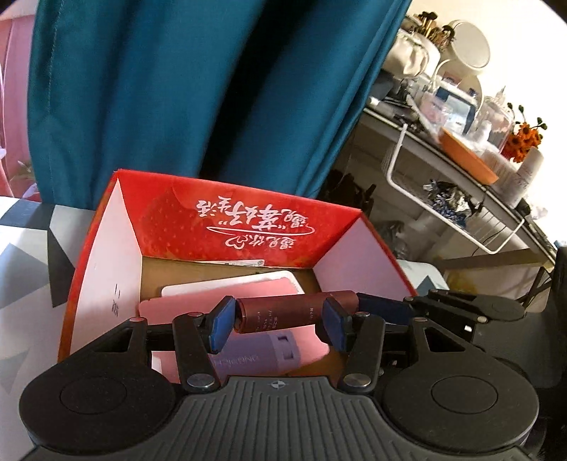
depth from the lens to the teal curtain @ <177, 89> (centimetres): 23
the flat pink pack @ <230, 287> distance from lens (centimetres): 30
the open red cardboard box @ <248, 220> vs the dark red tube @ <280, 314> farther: open red cardboard box
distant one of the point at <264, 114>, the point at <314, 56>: point at <264, 114>
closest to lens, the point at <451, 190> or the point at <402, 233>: point at <451, 190>
